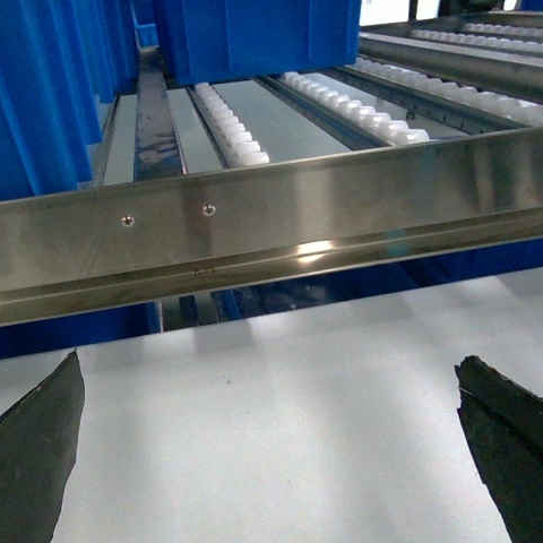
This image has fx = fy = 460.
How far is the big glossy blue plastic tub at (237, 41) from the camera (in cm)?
77.2
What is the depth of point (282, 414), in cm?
35.9
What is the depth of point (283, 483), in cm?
31.7
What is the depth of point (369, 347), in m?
0.405
